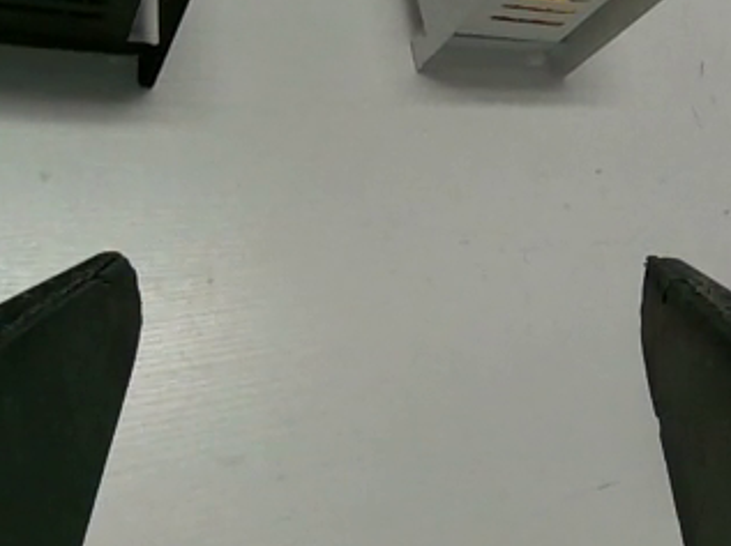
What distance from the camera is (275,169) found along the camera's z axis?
0.467m

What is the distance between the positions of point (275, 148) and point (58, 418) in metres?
0.358

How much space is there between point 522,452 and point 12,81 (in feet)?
1.021

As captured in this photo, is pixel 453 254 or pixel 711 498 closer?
pixel 711 498

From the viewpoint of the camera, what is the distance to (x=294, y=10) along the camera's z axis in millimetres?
500

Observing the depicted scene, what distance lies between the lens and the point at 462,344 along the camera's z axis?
0.481 m

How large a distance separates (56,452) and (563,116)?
0.477 m

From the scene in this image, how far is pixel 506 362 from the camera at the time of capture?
0.487m

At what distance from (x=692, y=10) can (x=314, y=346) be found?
393 millimetres

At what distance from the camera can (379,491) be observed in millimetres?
441

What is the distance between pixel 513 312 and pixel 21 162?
0.855ft

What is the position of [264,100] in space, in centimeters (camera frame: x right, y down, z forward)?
(-5.3, -9.2, 47.7)

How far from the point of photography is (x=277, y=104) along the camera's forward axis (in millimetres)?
479

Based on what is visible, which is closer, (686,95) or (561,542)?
(561,542)

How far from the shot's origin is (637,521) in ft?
1.607

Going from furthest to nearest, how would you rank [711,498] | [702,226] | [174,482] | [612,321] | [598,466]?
[702,226]
[612,321]
[598,466]
[174,482]
[711,498]

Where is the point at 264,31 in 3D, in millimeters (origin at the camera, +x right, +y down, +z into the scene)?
(-55, -133, 488)

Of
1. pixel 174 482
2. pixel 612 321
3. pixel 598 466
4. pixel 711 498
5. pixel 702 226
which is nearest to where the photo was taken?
pixel 711 498

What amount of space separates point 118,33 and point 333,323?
17.3 centimetres

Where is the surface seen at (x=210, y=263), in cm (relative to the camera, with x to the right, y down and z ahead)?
(-7.3, -0.5, 44.0)

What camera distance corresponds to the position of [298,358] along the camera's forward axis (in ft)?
1.458

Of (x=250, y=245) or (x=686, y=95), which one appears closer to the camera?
(x=250, y=245)

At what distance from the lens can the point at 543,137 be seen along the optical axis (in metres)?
0.542
